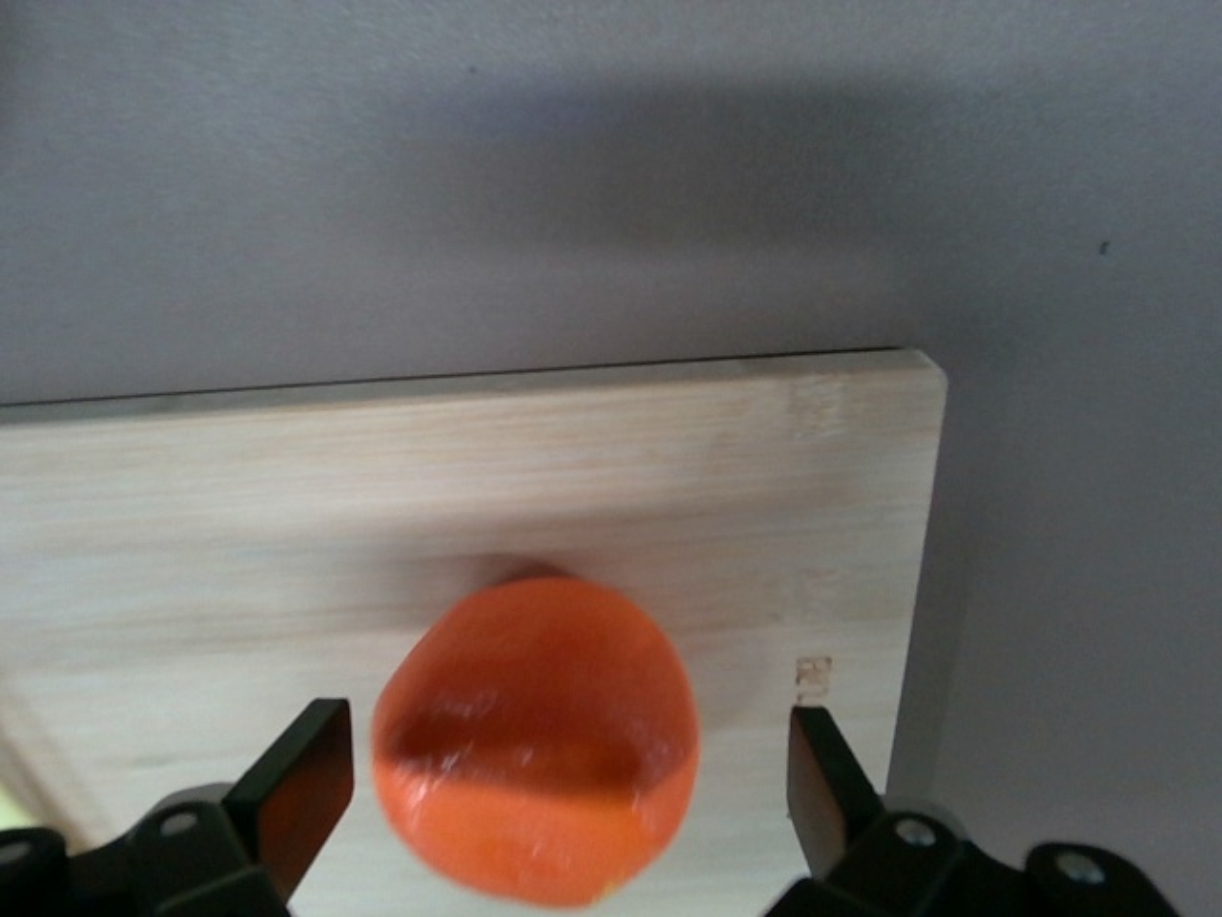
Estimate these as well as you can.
Quick check: width of the orange, in mm? No need to be exact. Number only.
=> 71
Estimate the camera's range to the orange. [mm] No need to be exact. Number only.
=> 147
